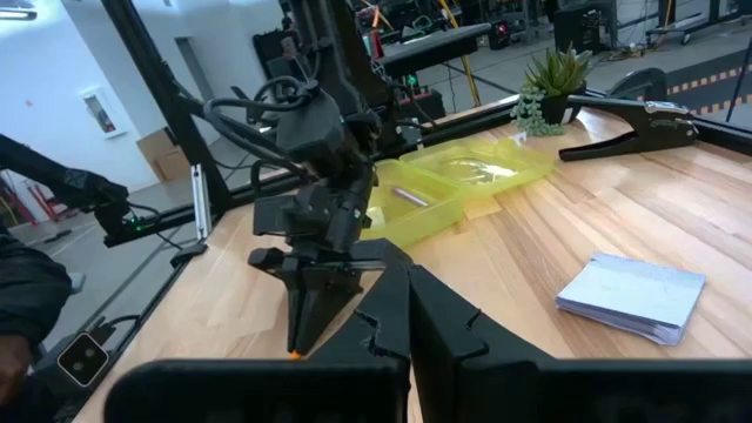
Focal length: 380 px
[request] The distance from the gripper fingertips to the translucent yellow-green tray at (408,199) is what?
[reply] Around 17.1 inches, I'd say.
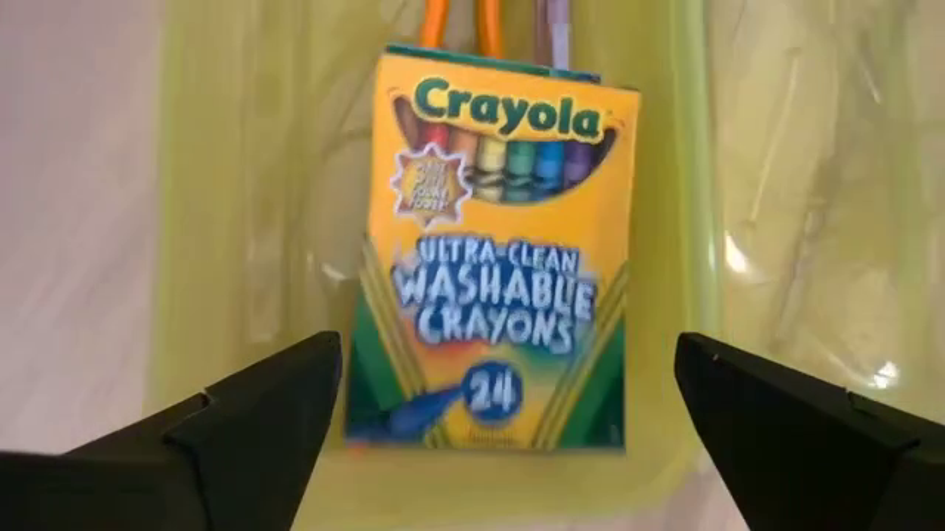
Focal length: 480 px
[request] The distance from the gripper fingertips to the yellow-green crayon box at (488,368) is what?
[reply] Around 0.6 inches, I'd say.
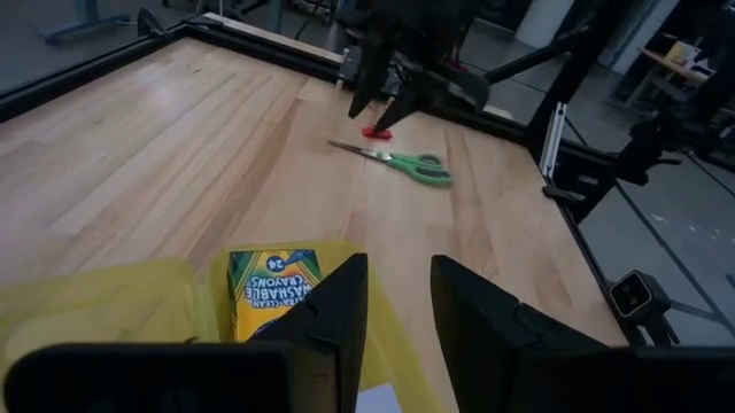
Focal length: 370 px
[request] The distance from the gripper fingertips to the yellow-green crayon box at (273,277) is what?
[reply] Around 8.2 inches, I'd say.
